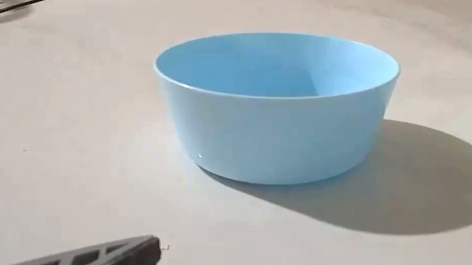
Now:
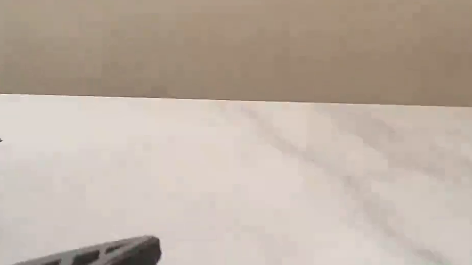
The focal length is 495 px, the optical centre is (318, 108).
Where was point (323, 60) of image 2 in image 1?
out of view
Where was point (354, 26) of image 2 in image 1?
out of view
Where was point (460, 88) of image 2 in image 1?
out of view
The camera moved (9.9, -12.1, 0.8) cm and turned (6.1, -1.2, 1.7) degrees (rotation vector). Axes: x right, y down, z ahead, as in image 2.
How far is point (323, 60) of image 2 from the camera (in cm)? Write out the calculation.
Match in image 1: out of view, so can't triangulate
Depth by eye ≈ 117.2 cm
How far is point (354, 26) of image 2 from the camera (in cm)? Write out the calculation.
Match in image 1: out of view, so can't triangulate
Depth by eye ≈ 115.0 cm
